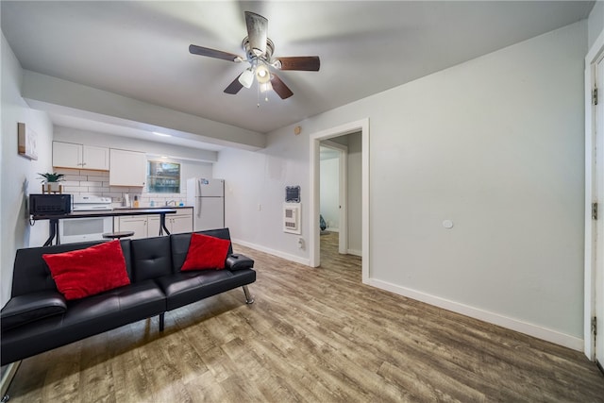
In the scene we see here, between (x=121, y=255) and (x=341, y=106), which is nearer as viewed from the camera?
(x=121, y=255)

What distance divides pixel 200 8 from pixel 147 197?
5.22 meters

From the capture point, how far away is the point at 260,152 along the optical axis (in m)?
4.61

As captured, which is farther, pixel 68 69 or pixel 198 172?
pixel 198 172

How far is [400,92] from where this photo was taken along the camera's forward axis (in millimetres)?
2531

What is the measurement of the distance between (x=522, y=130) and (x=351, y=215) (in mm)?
2869

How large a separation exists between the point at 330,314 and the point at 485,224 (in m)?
1.76

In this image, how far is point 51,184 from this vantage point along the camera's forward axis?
2562mm

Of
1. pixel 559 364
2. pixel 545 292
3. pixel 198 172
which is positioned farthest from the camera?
pixel 198 172

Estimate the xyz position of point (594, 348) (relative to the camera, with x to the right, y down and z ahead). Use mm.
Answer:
(2119, 1068, 1508)

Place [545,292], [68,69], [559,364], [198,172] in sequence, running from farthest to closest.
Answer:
[198,172] → [68,69] → [545,292] → [559,364]

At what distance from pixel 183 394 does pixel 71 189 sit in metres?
5.35

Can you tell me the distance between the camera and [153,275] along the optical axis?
2.10 m

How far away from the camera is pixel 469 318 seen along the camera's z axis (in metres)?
2.05

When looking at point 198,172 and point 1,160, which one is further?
point 198,172

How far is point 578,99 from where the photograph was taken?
1.62 m

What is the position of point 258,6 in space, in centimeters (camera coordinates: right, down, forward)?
(-31, -138, 147)

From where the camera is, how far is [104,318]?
1.46 metres

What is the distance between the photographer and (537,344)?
5.56 ft

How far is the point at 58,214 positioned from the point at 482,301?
4.61 meters

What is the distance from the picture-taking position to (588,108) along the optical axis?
1.53 m

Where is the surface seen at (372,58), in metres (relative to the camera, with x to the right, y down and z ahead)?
(0.69, -1.40, 2.04)

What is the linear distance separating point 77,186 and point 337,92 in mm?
5626
